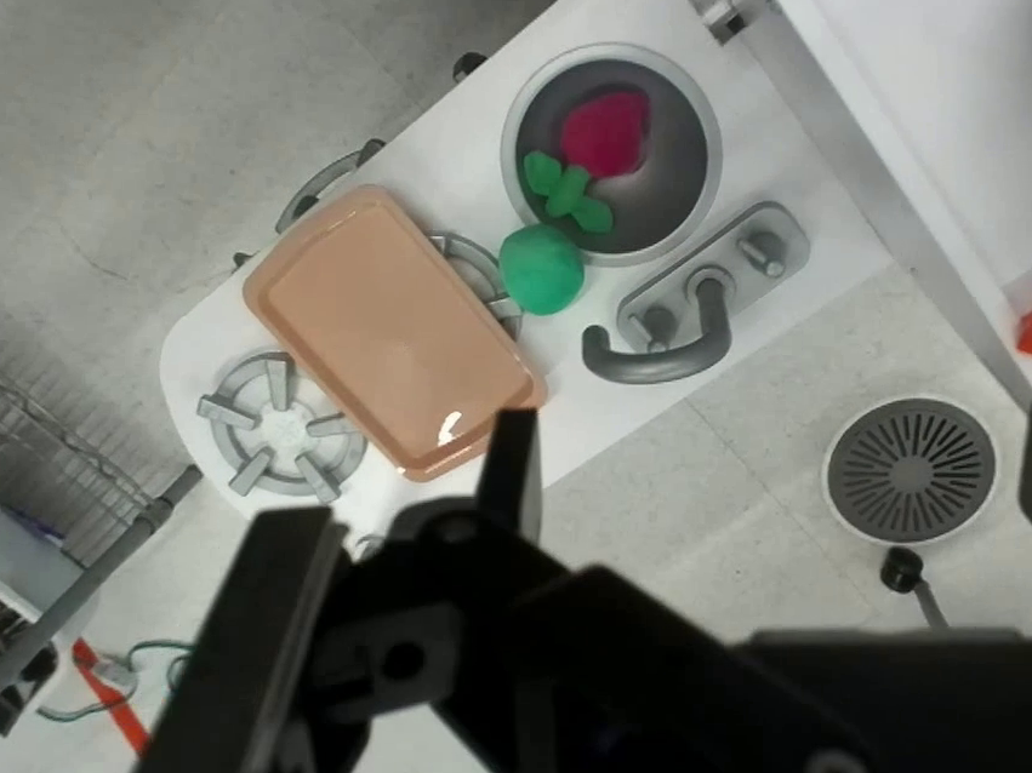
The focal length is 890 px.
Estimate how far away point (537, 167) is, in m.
0.673
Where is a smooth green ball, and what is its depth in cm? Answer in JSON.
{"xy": [542, 269], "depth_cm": 64.8}
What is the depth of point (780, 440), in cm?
119.7
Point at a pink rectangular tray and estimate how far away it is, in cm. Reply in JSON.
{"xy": [397, 333], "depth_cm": 69.7}
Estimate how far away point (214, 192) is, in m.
1.170
